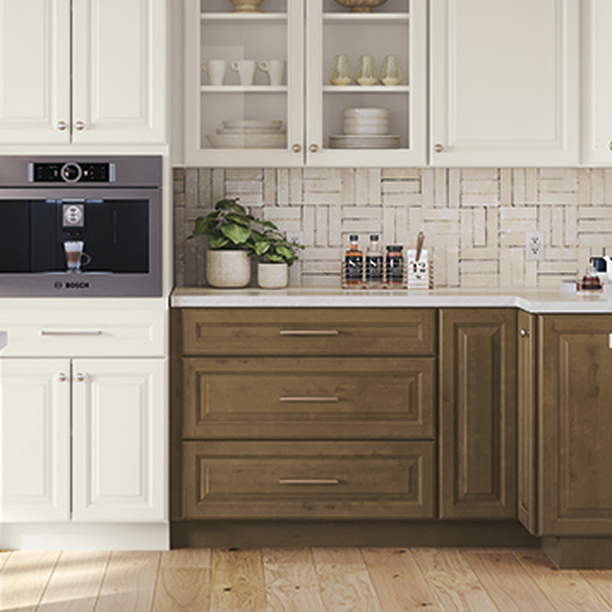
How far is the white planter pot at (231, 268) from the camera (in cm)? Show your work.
Edges: (206, 269), (250, 269)
Physical size: about 16.7 cm
Apparent size = 250 - 206 = 44 px
Focal length: about 1120 px
Distance = focal length * physical size / apparent size = 1120 * 16.7 / 44 = 425.1 cm
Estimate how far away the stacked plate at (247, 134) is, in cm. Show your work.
Edges: (207, 137), (286, 137)
Physical size: about 30.1 cm
Apparent size = 286 - 207 = 79 px
Distance = focal length * physical size / apparent size = 1120 * 30.1 / 79 = 426.7 cm
